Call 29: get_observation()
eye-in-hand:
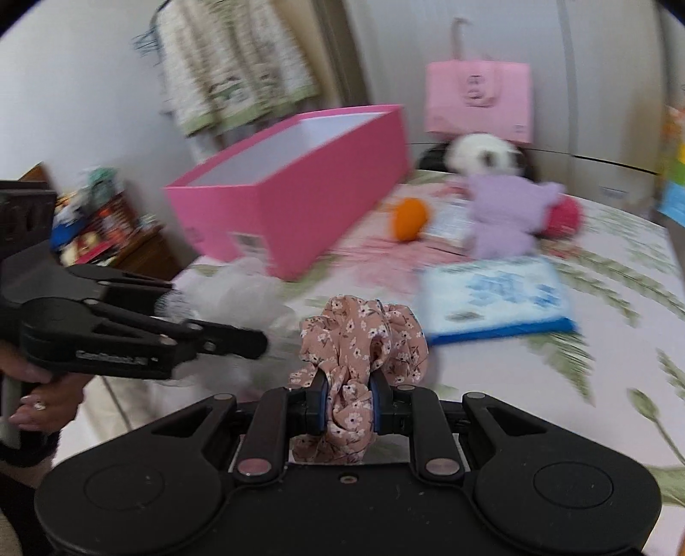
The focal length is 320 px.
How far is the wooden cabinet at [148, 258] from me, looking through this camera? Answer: Maybe 107.0 cm.
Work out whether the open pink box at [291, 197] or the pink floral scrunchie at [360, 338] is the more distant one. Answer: The open pink box lies farther out.
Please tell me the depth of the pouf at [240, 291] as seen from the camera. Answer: Approximately 17.3 cm.
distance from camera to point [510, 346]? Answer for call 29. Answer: The depth is 20.3 cm.
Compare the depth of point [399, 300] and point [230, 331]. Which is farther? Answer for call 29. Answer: Point [399, 300], by depth.
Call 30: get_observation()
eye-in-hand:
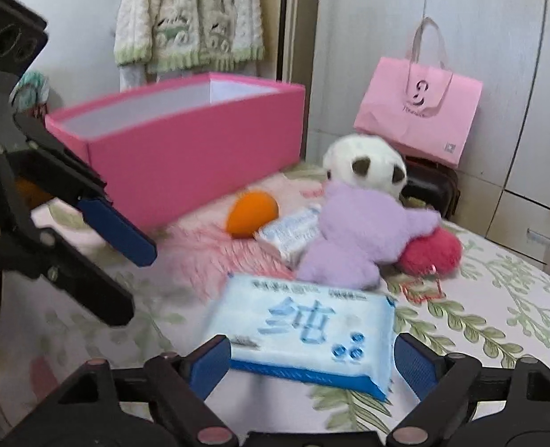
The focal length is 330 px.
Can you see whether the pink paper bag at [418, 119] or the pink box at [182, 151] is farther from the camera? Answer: The pink paper bag lies farther out.
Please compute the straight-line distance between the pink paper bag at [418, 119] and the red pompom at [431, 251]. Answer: ~67.4 cm
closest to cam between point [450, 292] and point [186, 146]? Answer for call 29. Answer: Point [450, 292] is closer to the camera.
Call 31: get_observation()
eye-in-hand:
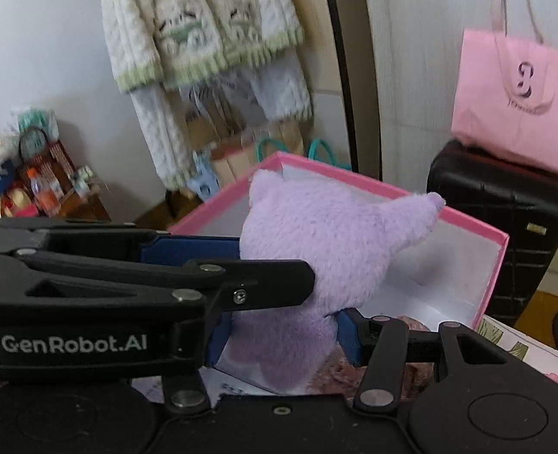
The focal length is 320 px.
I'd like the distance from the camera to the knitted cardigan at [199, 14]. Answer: About 66.4 cm.
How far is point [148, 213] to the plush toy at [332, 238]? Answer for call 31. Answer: Somewhere around 150.8 cm.
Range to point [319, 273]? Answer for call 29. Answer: Around 31.4 cm.
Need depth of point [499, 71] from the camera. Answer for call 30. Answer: 70.0 cm from the camera.
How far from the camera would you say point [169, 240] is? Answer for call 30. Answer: Depth: 30.2 cm.
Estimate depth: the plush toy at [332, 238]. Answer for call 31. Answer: The plush toy at [332, 238] sits about 12.5 cm away.
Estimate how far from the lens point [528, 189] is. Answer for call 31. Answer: It's roughly 51.0 cm from the lens.
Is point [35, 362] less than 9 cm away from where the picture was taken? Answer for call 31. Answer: Yes
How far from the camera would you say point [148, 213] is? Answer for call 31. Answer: 147.9 cm, roughly.
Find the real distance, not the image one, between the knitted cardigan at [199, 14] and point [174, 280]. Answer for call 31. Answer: About 82.1 cm, straight-line.
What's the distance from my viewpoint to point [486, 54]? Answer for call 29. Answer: Depth: 67.4 cm.
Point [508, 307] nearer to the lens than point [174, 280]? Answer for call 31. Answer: No
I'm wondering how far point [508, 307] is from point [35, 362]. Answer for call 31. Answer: Close to 89.4 cm.
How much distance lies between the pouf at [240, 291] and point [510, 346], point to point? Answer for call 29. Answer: That's roughly 18.2 cm.
